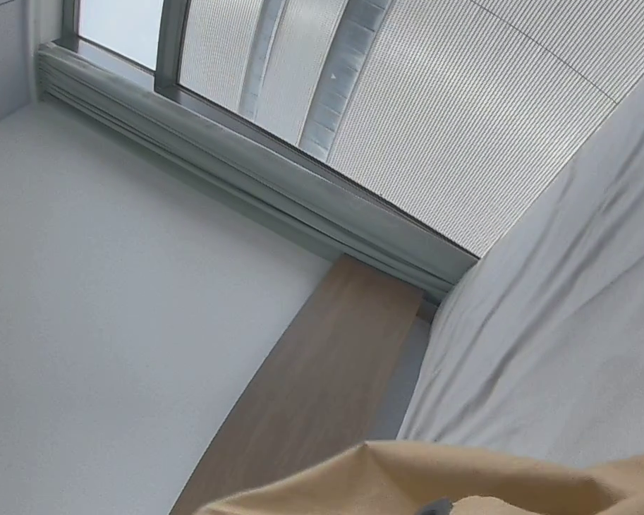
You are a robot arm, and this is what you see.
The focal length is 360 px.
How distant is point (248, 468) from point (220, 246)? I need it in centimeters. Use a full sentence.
Measured in 3D, the distance from point (220, 246) to point (248, 468) is 90 centimeters.

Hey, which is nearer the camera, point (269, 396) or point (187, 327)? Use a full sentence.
In the comparison between point (269, 396) and point (187, 327), the closer to the camera is point (269, 396).

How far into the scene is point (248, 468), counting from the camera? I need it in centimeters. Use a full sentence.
Looking through the camera, point (248, 468) is about 95 centimeters away.

